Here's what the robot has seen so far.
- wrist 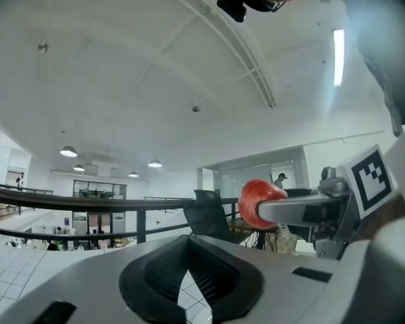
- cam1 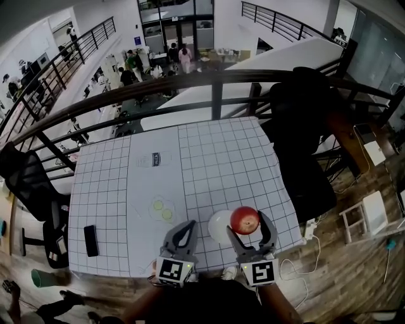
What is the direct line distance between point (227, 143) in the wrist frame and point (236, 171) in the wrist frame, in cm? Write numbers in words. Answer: One hundred eighty-three centimetres.
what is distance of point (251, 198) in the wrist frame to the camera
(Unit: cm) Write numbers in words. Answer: Seventeen centimetres.
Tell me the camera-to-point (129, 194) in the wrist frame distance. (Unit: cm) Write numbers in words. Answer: Five hundred thirty-three centimetres.
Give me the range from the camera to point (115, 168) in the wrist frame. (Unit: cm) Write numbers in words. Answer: Four hundred seventy-four centimetres.
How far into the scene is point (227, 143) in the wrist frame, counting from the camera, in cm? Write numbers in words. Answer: Three hundred sixty-six centimetres.
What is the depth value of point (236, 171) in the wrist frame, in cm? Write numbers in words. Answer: Five hundred seven centimetres.
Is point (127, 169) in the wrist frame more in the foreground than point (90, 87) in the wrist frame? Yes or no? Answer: No.
